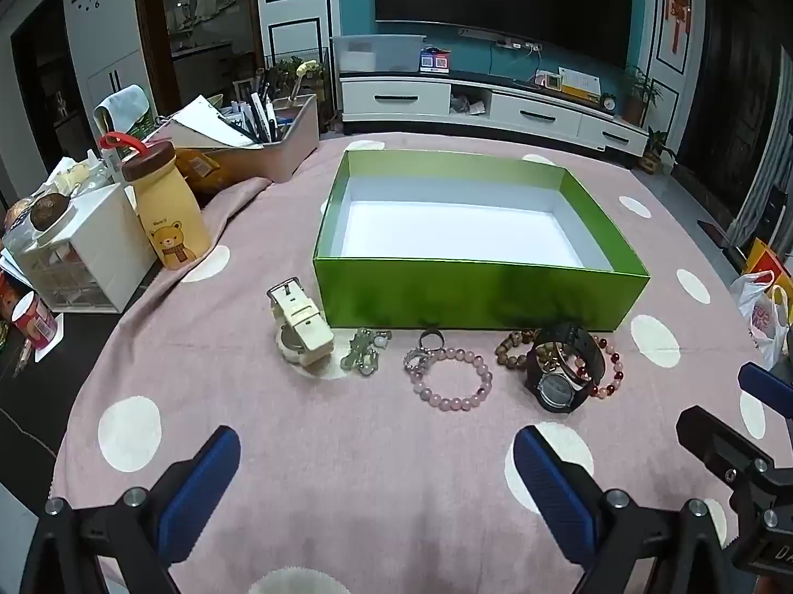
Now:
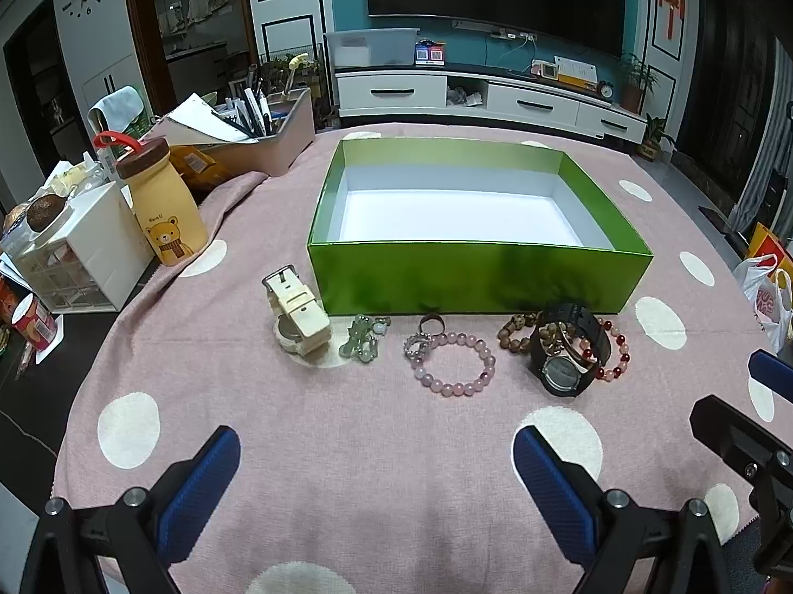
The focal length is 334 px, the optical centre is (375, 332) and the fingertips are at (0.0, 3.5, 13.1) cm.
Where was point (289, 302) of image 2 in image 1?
[294, 315]
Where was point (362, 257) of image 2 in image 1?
[366, 271]
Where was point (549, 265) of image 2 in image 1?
[548, 284]
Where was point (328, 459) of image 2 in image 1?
[328, 470]
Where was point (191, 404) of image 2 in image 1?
[193, 411]
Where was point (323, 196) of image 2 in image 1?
[328, 208]
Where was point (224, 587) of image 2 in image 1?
[223, 590]
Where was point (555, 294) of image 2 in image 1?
[552, 312]
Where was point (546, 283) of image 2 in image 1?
[543, 301]
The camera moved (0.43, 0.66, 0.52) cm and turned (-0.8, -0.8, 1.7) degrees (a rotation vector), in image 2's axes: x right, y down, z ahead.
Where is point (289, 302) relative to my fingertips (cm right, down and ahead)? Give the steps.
Same point in image 1: (294, 315)
Lens distortion: small
With the camera's turn undone = (294, 315) rotated by (0.8, 0.8, -1.7) degrees = (298, 313)
Disparity in y = 313 − 302 = 11 px
Pixels from centre = 313 − 332 = -19 px
Depth = (focal length × move down − pixels from centre × move ahead) / disparity = (334 × 0.66 − (-19) × 0.52) / 11 = (220.44 − (-9.88)) / 11 = 230.32 / 11 = 20.9 cm
Right of the camera ≈ -5.5 cm
Down from the camera ≈ -2.0 cm
From the fingertips = (right, down, depth) − fingertips = (-5.5, -2.0, 20.9) − (0.0, 3.5, 13.1) = (-5.5, -5.5, 7.8) cm
Would closing now pinch that exact spot? no
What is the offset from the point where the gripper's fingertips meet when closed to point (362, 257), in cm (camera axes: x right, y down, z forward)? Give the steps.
Same point in image 1: (366, 271)
Lens distortion: too large to triangulate
Depth by eye ≈ 22.1 cm
Right of the camera ≈ -0.8 cm
Down from the camera ≈ -5.1 cm
From the fingertips = (right, down, depth) − fingertips = (-0.8, -5.1, 22.1) − (0.0, 3.5, 13.1) = (-0.8, -8.6, 9.0) cm
Would closing now pinch that exact spot? no
